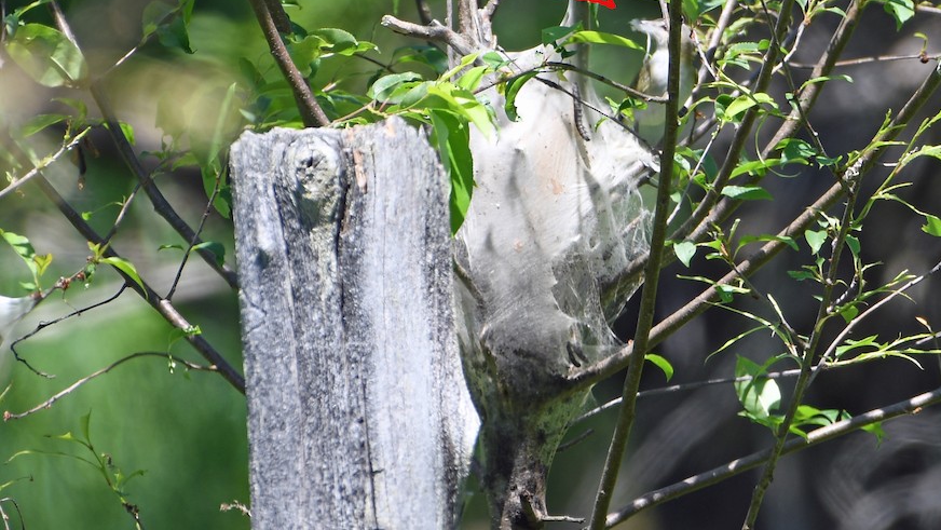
* **distance camera to the spot at pixel (386,383) (mm):** 862
* **distance camera to the green leaf at (454,164) (mm):** 854
* **distance camera to the knot in wood at (316,178) (mm):** 850
* **distance camera to the spot at pixel (298,218) (mm):** 853
* **distance camera to the bird at (660,72) (mm):** 1106
* **distance camera to the spot at pixel (304,242) (mm):** 856
* **distance camera to the spot at pixel (254,191) (mm):** 854
* **the green leaf at (454,164) to the bird at (660,72) dist (mm):** 273
